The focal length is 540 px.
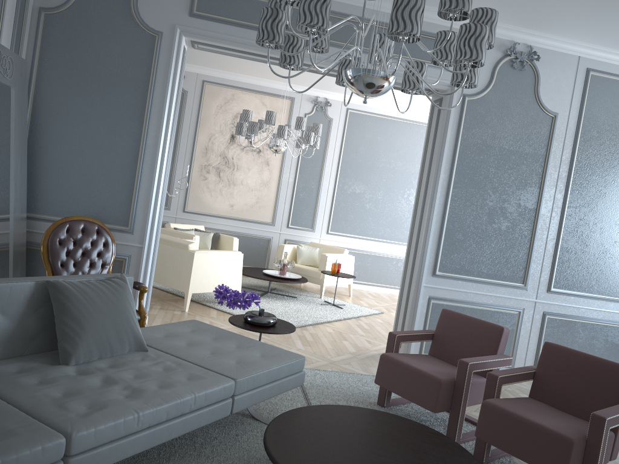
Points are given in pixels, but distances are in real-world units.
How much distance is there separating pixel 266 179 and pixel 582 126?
4305 millimetres

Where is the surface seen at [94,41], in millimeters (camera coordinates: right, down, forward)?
(-1487, -1251, 3710)

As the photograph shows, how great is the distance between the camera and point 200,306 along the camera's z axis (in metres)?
5.20

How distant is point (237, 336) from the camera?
296cm

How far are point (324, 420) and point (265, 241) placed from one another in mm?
5395

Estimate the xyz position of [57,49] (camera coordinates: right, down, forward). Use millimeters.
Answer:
(-1730, -1185, 3674)

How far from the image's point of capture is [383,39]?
2.68 meters

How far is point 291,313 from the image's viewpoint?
5.45m

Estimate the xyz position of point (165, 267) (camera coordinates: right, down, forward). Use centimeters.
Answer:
(-137, 43, 510)

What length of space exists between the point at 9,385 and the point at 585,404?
2559 millimetres

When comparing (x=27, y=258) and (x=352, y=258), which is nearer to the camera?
(x=27, y=258)

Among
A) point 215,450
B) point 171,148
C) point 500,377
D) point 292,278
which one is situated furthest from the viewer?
point 292,278

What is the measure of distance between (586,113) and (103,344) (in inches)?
157

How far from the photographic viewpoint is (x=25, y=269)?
362 centimetres

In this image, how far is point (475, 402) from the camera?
9.92 ft

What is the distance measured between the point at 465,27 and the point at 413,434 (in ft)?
5.57

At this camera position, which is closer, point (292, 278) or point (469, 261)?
point (469, 261)

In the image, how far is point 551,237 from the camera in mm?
4359

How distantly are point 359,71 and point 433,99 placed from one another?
237cm

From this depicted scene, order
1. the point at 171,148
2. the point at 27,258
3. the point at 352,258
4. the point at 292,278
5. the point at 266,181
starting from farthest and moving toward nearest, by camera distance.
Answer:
1. the point at 266,181
2. the point at 352,258
3. the point at 292,278
4. the point at 171,148
5. the point at 27,258

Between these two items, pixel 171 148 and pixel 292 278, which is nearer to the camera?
pixel 171 148

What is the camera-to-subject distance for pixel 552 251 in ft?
14.3

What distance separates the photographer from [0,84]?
317cm
